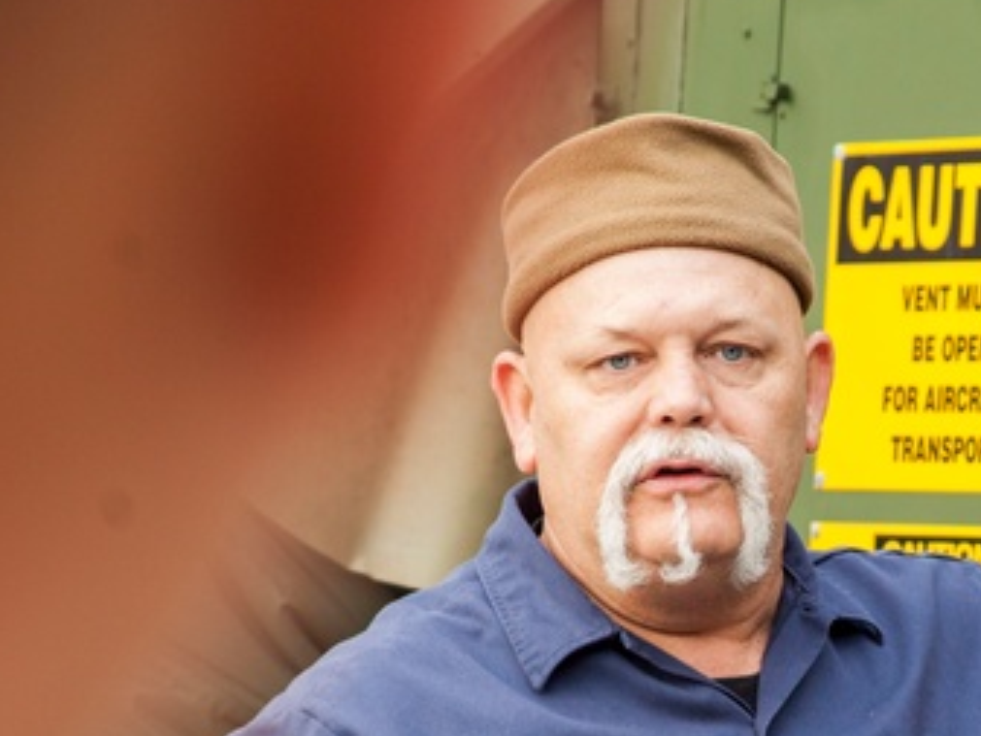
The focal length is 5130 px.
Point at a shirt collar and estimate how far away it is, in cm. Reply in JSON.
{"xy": [577, 615], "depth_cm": 320.3}
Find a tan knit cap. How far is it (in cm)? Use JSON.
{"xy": [650, 205], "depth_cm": 332.5}
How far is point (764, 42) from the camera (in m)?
4.587
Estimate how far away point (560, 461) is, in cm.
332.2
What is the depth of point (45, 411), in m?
1.401
